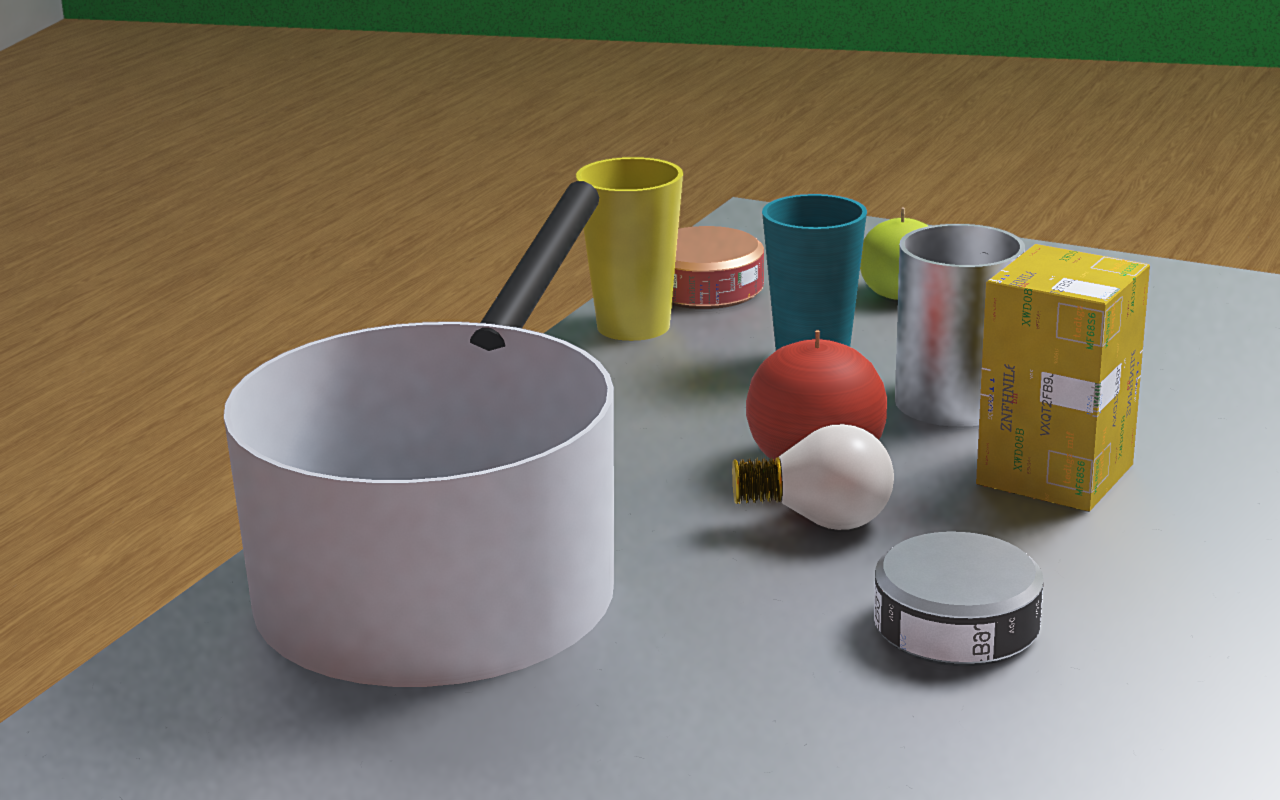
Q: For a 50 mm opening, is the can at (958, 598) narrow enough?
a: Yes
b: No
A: b
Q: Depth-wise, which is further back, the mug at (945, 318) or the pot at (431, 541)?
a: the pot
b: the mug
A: b
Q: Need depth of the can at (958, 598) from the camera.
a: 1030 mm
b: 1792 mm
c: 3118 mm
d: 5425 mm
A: a
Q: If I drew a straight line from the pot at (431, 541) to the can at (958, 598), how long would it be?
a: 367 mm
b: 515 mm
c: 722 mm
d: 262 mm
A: d
